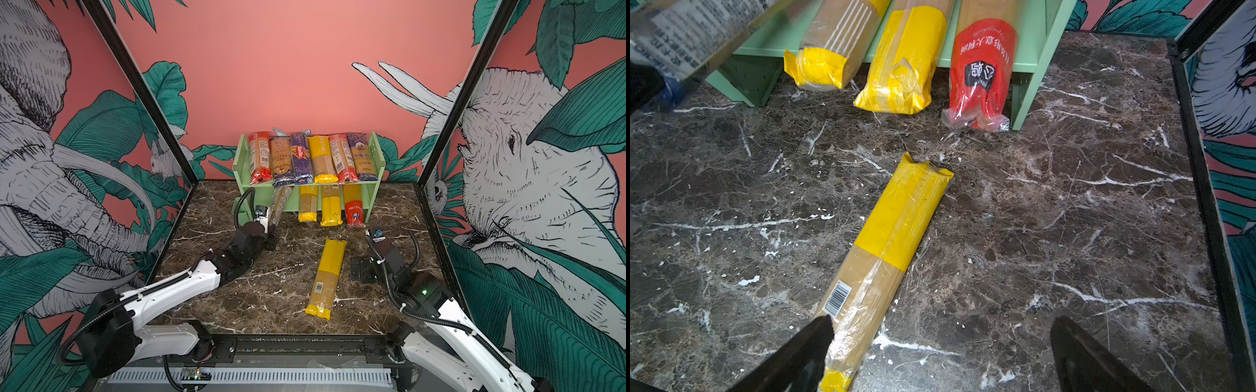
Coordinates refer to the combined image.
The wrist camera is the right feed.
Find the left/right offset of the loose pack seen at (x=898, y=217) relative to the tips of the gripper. Left: 0.057 m
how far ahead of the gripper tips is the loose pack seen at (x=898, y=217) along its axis Approximately 0.211 m
